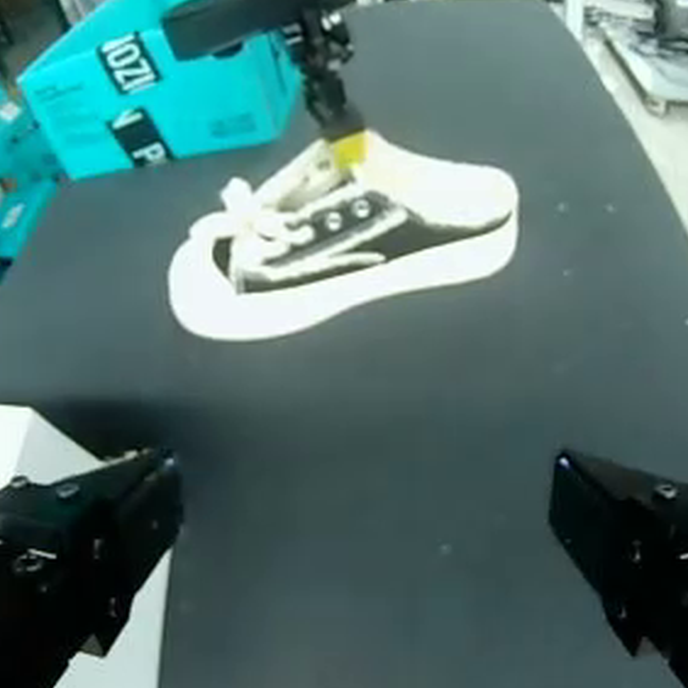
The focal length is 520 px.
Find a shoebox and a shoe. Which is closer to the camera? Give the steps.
Shoebox: pixel (118, 106), depth ≈ 48.9 cm
Shoe: pixel (318, 242), depth ≈ 32.1 cm
Comparison: 32.1 < 48.9
Closer to the camera: shoe
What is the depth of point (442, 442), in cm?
29.6
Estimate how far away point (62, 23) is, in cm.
312.5
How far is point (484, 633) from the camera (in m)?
0.218
